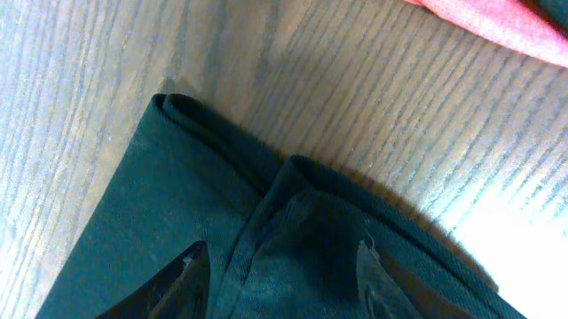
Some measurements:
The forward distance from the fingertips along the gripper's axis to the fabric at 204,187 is 45 mm.
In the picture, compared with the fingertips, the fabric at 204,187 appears higher.
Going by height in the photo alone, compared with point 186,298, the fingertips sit higher.
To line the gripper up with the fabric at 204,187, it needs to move 36 mm left.
